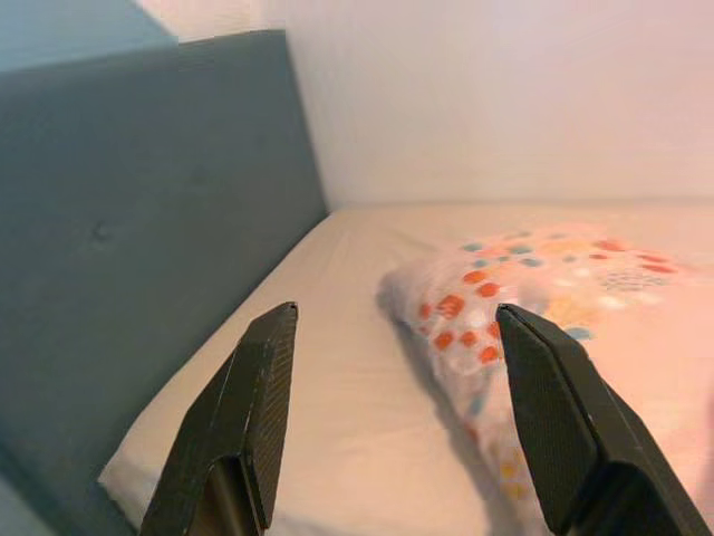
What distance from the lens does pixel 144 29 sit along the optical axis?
78.7cm

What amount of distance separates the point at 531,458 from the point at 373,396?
545 millimetres

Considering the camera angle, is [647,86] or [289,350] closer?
[289,350]

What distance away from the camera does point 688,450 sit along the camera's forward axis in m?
0.337

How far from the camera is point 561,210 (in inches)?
40.24

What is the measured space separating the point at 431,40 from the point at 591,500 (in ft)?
3.437

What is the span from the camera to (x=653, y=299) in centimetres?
47.3

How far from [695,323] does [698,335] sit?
19 millimetres

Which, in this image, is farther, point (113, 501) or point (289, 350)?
point (113, 501)

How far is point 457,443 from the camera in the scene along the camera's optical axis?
1.727 feet

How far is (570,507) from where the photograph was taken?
75 millimetres

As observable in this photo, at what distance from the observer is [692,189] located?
0.960 metres

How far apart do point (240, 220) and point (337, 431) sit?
0.492 metres

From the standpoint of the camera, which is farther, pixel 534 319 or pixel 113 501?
pixel 113 501

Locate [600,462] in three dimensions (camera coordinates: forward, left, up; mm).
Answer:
(68, -37, -30)

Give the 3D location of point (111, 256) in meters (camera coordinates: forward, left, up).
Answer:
(0.625, 0.342, 0.010)

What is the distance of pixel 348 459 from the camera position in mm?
534

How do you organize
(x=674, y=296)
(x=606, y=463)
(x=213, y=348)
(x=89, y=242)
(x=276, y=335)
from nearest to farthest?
(x=606, y=463) < (x=276, y=335) < (x=674, y=296) < (x=89, y=242) < (x=213, y=348)

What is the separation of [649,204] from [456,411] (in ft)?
2.537

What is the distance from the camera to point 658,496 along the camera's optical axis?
62 millimetres

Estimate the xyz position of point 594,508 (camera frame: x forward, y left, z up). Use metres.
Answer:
(0.072, -0.038, -0.039)

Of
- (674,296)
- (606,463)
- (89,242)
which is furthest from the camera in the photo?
(89,242)

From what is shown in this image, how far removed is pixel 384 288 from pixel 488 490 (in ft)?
1.285
